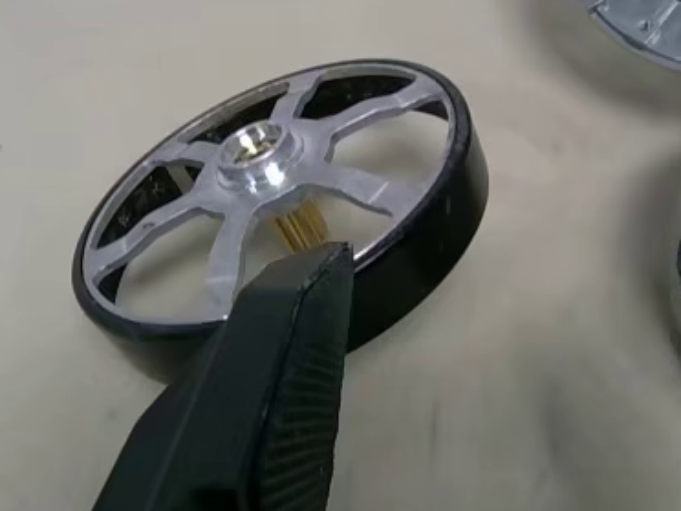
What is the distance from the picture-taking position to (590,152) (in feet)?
0.537

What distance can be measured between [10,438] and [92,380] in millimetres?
16

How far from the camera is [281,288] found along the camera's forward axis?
8.6 centimetres

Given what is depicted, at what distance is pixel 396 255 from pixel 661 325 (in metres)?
0.058

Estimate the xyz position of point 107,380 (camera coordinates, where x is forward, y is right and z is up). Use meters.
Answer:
(0.145, -0.044, -0.023)

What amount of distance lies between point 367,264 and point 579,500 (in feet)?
0.171

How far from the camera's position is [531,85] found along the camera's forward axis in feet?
0.591

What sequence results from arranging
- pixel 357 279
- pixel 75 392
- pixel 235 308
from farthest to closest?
pixel 75 392
pixel 357 279
pixel 235 308

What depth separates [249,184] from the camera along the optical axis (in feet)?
0.460

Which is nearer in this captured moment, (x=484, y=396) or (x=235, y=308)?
(x=235, y=308)

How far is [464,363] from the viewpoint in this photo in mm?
135

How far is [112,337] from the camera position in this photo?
133 millimetres

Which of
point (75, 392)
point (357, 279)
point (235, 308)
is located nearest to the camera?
point (235, 308)

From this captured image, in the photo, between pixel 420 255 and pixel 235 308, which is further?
pixel 420 255

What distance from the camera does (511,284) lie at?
14.4 cm

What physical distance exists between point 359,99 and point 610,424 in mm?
83

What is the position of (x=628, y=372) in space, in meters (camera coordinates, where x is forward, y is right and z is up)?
(0.128, 0.052, -0.022)

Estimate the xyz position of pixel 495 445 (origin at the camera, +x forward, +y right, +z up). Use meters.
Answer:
(0.125, 0.027, -0.033)

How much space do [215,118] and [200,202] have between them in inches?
1.00

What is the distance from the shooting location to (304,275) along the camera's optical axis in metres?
0.093

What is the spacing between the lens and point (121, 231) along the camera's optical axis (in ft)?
0.494

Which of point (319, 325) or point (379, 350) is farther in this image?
point (379, 350)
